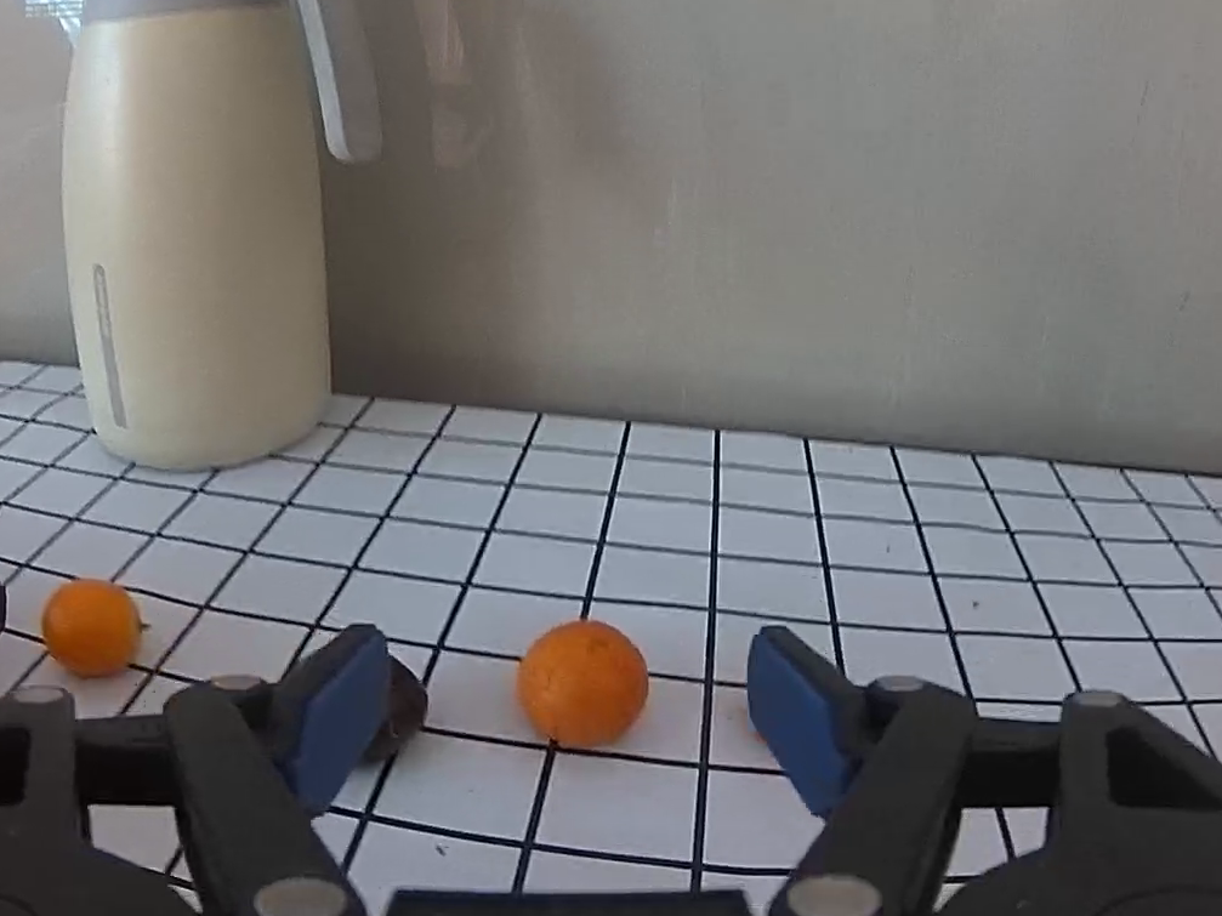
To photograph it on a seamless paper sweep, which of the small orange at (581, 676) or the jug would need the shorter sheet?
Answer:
The small orange
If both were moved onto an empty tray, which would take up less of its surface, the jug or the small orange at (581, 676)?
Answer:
The small orange
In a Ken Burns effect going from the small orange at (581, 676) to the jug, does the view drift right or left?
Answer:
Left
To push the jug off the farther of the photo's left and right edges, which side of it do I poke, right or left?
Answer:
Left
